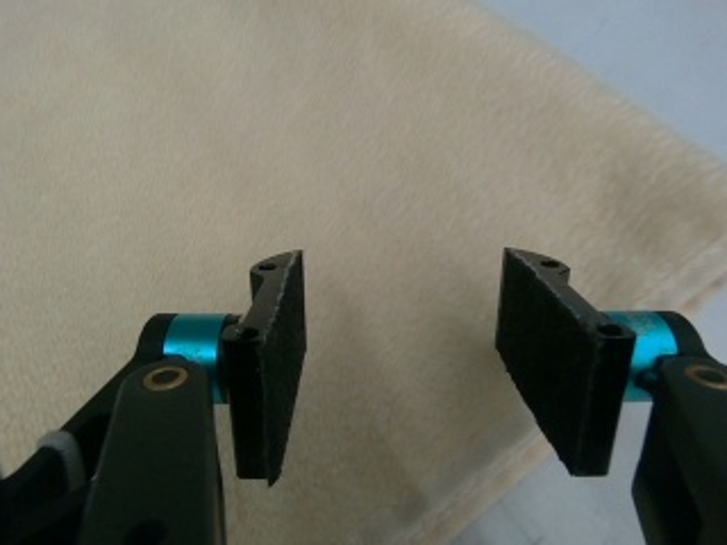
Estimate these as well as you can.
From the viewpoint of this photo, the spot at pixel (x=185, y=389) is 63 millimeters away.
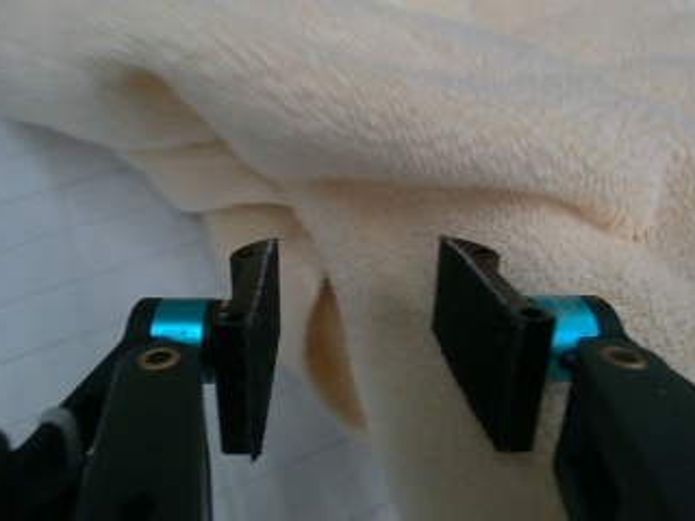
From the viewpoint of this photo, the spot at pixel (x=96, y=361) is 135 millimeters away.
